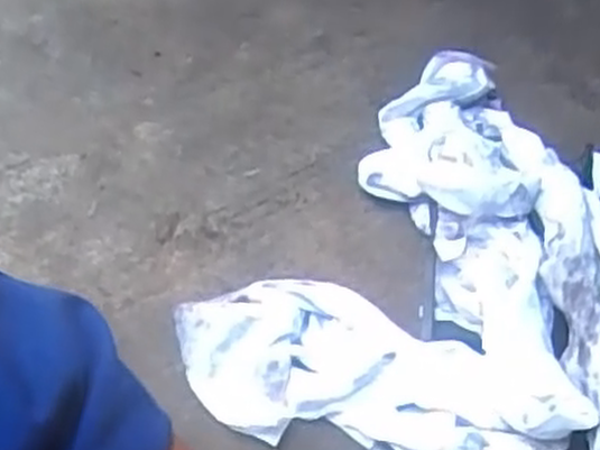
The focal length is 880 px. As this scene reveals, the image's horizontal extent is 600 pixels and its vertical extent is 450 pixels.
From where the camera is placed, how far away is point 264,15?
100.1 centimetres

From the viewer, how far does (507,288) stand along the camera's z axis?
0.701 meters

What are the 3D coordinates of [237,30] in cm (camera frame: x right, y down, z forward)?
(-6.4, -20.6, 98.2)

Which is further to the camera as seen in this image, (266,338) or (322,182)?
(322,182)

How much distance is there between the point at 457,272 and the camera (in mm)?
740

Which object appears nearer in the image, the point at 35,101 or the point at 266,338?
the point at 266,338

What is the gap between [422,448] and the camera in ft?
2.127

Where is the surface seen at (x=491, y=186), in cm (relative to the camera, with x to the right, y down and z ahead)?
(16.0, -3.2, 72.4)

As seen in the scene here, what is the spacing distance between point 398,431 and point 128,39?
0.513 m

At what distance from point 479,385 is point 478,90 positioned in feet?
1.066

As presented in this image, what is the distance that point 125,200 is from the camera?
0.830m

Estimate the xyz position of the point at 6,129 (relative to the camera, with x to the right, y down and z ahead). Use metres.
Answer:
(-0.275, -0.088, 0.896)

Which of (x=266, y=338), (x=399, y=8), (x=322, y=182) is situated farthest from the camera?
(x=399, y=8)

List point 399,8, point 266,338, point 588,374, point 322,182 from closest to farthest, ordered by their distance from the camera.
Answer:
point 588,374
point 266,338
point 322,182
point 399,8

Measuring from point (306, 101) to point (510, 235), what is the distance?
27.7 centimetres

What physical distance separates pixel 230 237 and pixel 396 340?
18.4cm

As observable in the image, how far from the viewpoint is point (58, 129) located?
2.899 ft

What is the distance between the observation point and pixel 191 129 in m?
0.875

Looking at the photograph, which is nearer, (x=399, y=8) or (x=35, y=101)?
(x=35, y=101)

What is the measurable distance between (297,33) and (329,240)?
0.905ft

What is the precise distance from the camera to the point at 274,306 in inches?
28.00

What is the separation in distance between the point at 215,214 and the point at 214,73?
0.640 feet

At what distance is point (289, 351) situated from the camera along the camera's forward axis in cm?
69.7
